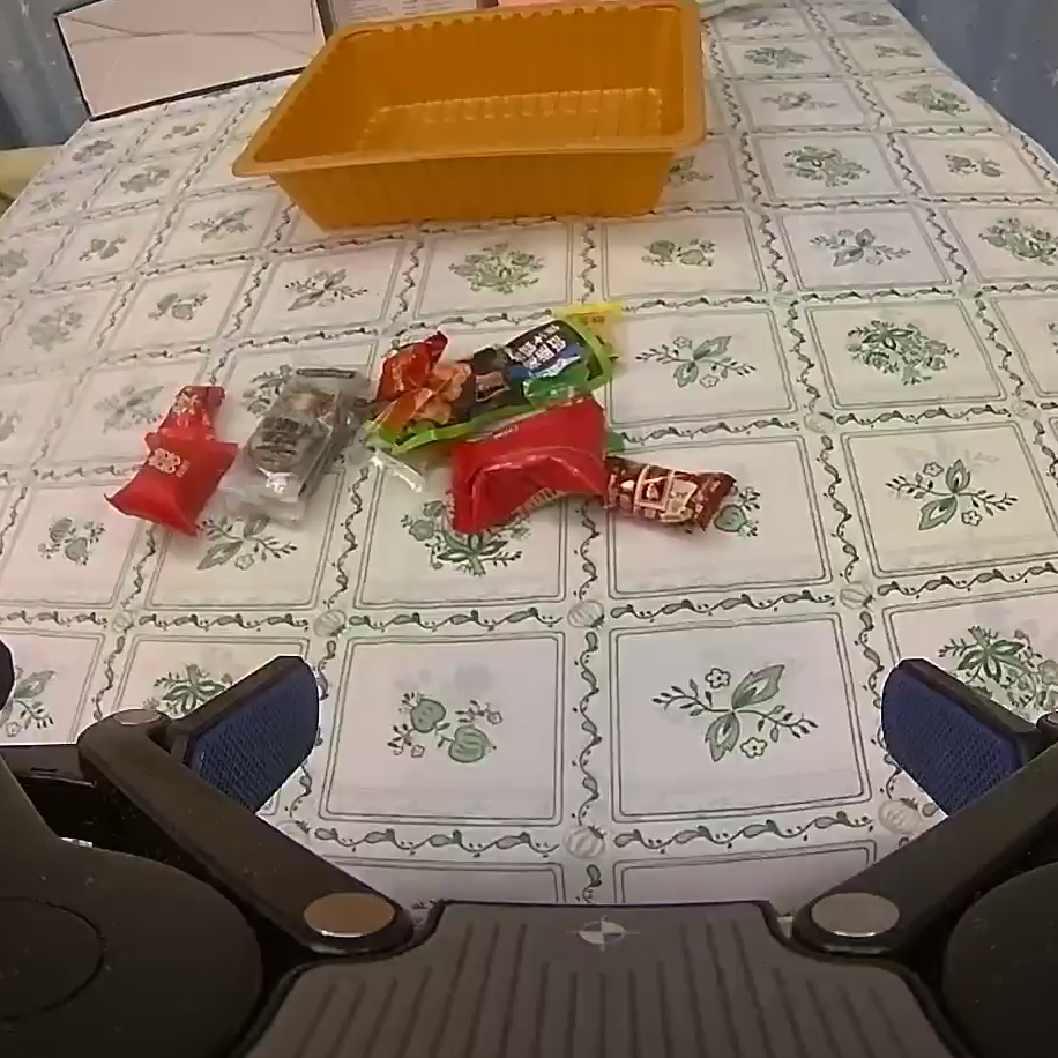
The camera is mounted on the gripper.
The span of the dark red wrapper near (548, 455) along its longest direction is 6.2 cm.
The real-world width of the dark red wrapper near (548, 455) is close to 3.3 cm.
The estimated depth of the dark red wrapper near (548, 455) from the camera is 32.7 cm.
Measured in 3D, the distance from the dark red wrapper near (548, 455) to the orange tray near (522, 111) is 35.0 cm.
